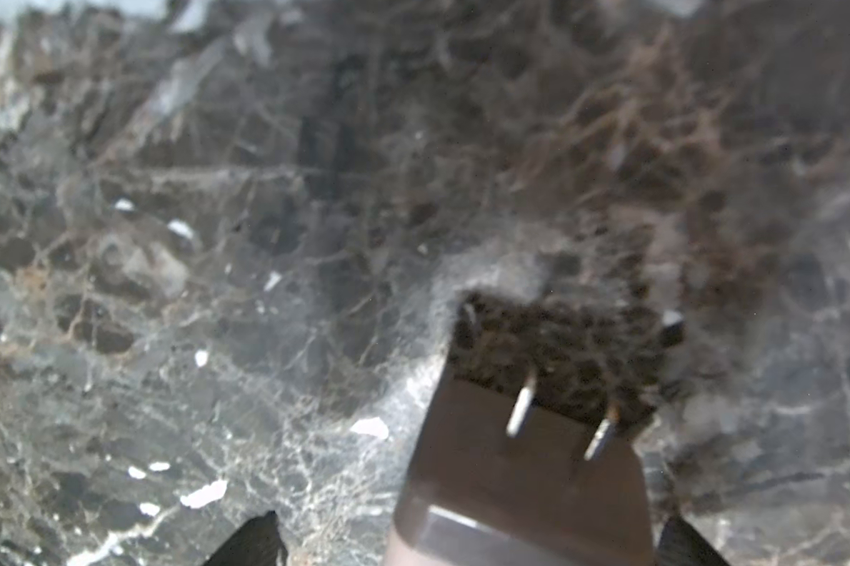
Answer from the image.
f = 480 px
| sideways offset of the beige plug located at (516, 507) from fingertips | 8 mm to the right. |
| Vertical end effector aim correction toward the beige plug located at (516, 507) (wrist cam) | Up. |
